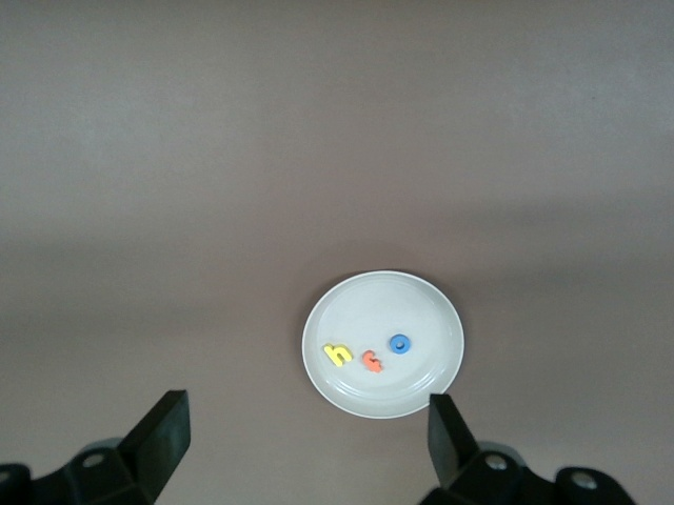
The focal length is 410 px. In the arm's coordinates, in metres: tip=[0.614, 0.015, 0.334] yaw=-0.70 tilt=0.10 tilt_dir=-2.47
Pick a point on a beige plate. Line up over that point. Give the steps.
Beige plate: pixel (422, 316)
Going straight down, the gripper lands at: (332, 245)
Gap right in the picture ≈ 0.110 m
Gap up in the picture ≈ -0.090 m
Picture right, in the arm's axes = (cos(yaw), sin(yaw)) = (cos(-0.70), sin(-0.70)) = (0.765, -0.644)
Picture up, in the arm's axes = (-sin(yaw), cos(yaw)) = (0.644, 0.765)
Move = gap right · picture right + gap up · picture up = 0.110 · (0.765, -0.644) + (-0.090) · (0.644, 0.765) = (0.026, -0.140) m
Target = tip + move = (0.614, 0.015) + (0.026, -0.140) = (0.640, -0.125) m
Distance to move = √(0.026² + (-0.140)²) = 0.142 m
Lined up before moving (within 0.02 m)? 0.142 ≥ 0.02, so no
